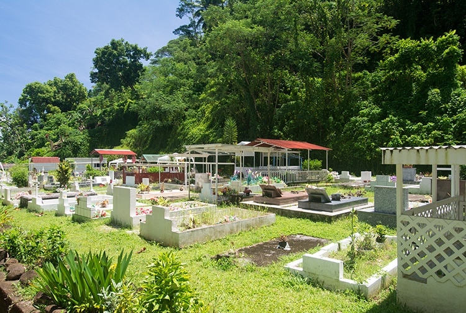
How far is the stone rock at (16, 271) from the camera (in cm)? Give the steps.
Edge pixels: (6, 270), (25, 270)
Actual size ≈ 28.6 cm
Apparent size = 25 - 6 = 19 px
Focal length ≈ 310 px
Depth = focal length · actual size / apparent size = 310 · 28.6 / 19 = 466.6 cm
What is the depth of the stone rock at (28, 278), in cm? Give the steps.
Edge pixels: (20, 282), (35, 271)
Actual size ≈ 27.7 cm
Apparent size = √((35 - 20)² + (282 - 271)²) = 19 px
Depth = focal length · actual size / apparent size = 310 · 27.7 / 19 = 451.9 cm
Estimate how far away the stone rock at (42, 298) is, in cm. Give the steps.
Edge pixels: (33, 300), (51, 300)
Actual size ≈ 22.8 cm
Apparent size = 51 - 33 = 18 px
Depth = focal length · actual size / apparent size = 310 · 22.8 / 18 = 392.7 cm
